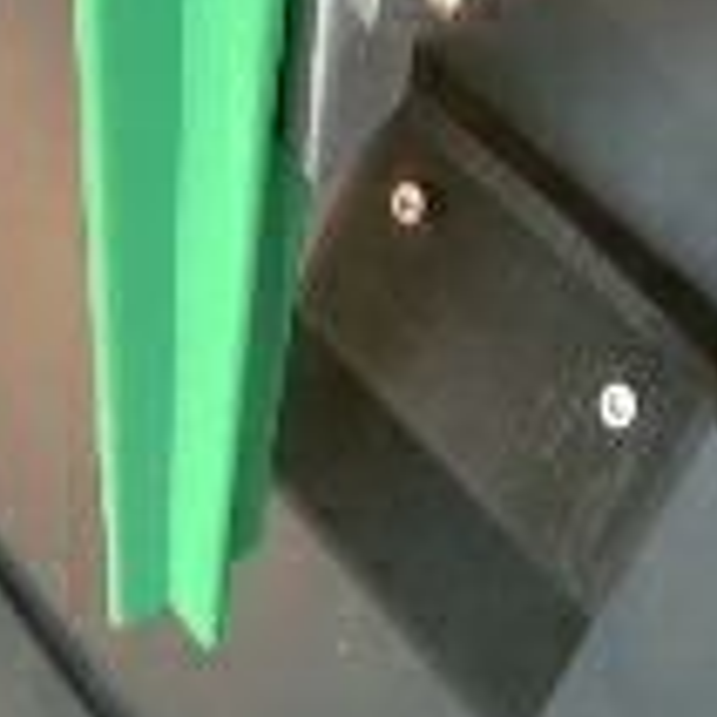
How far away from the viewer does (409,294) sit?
0.34 meters

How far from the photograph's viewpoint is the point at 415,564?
32.6cm

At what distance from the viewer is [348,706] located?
371 mm

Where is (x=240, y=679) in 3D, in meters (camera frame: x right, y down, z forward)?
(-0.044, 0.086, 0.386)

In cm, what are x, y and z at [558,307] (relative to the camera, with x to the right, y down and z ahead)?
(5.8, -1.2, 32.3)

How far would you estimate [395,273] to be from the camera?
33.9cm

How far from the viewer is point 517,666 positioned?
0.32 m

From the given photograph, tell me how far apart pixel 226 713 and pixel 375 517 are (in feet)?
0.33

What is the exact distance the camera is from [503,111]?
328mm

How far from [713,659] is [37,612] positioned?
247 millimetres

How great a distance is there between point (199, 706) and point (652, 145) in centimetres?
21.7

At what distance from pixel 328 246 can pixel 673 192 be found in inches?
4.13

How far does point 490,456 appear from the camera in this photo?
336 millimetres

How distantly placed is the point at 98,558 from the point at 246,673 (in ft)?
0.22

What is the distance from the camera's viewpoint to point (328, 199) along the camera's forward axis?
0.35 metres

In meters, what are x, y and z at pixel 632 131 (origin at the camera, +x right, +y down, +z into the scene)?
(0.078, -0.050, 0.316)

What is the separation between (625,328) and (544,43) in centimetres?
6.7

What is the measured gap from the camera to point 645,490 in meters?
0.32
